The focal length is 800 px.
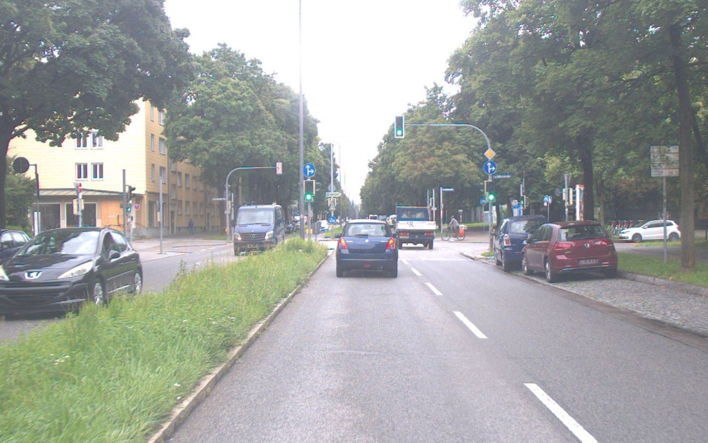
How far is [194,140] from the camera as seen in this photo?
236 feet

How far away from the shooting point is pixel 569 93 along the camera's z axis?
22677 mm

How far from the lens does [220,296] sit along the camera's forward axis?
10731 mm

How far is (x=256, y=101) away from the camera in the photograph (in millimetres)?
71606

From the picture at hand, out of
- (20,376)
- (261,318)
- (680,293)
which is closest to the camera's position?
(20,376)

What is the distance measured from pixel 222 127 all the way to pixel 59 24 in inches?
1744

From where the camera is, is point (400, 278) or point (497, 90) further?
point (497, 90)

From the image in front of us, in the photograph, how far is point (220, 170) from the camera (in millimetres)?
70138

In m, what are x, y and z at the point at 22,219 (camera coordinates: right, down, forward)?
(-18.83, -0.12, 46.15)

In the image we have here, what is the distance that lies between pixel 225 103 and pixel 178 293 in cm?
5872

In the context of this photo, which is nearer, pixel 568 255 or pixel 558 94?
pixel 568 255

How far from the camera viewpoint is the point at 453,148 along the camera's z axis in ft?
230

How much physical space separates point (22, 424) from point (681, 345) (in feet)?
26.3

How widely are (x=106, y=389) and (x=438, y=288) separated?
12.7 meters

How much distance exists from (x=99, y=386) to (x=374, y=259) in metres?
15.3

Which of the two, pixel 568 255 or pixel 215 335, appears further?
pixel 568 255

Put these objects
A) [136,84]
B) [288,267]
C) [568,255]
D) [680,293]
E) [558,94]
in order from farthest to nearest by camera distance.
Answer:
1. [136,84]
2. [558,94]
3. [568,255]
4. [288,267]
5. [680,293]

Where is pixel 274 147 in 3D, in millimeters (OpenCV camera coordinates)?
(-7199, -6304, 72250)

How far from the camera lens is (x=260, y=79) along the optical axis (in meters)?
77.5

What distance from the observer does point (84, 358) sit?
648 centimetres

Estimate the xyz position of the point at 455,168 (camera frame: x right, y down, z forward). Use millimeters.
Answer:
(8741, -4300, 68270)

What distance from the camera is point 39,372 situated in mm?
6095

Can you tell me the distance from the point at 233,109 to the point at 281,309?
187ft
